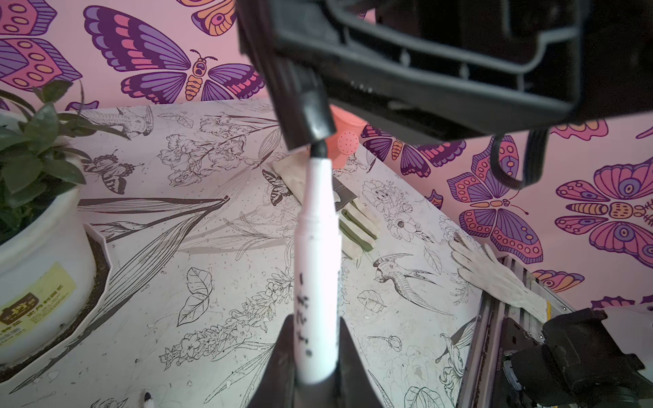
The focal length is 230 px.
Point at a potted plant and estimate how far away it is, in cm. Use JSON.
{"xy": [46, 255], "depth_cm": 16.3}
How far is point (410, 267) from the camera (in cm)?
43.8
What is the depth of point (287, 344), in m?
0.066
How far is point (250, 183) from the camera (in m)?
0.434
